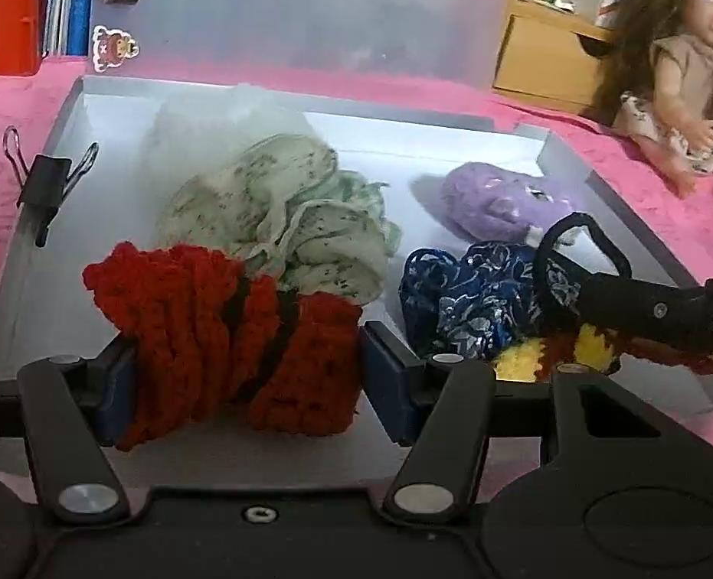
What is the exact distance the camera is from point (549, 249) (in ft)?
0.69

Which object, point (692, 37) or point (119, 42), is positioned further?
point (692, 37)

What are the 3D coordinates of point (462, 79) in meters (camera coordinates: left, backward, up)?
(-0.093, -0.449, 0.170)

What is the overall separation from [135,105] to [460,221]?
0.586 ft

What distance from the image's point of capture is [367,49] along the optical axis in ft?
1.34

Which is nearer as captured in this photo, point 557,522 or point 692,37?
point 557,522

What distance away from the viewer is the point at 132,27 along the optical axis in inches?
12.51

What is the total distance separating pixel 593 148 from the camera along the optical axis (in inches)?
17.99

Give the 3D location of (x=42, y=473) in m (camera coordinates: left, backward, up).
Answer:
(0.038, -0.062, -0.025)

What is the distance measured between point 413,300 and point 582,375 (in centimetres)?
12.7

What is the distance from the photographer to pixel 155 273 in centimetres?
12.9

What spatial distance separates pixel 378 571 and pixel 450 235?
0.24 meters

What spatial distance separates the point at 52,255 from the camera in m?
0.19

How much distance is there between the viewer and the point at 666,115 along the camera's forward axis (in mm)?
439

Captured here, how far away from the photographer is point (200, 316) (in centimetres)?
12.7

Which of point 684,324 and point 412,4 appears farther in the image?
point 412,4

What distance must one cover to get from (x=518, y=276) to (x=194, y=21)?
275 millimetres
